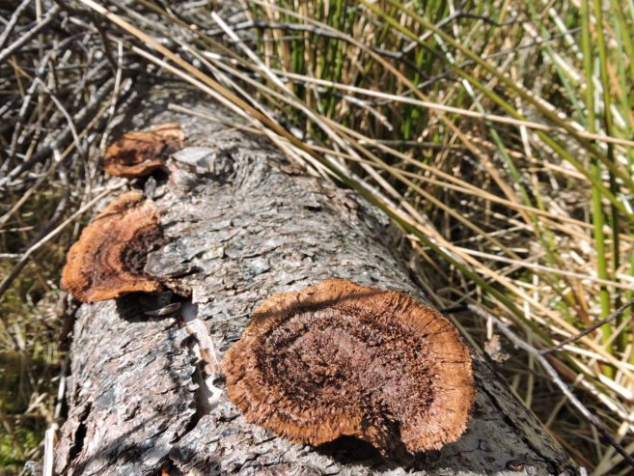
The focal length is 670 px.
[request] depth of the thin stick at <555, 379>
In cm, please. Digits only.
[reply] 30.1
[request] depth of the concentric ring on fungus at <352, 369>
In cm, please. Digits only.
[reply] 24.3
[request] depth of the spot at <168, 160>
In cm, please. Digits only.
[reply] 40.2
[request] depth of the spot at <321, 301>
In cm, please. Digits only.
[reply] 26.2
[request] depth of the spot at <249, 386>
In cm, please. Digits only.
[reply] 23.8
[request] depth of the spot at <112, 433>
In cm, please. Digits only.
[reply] 27.1
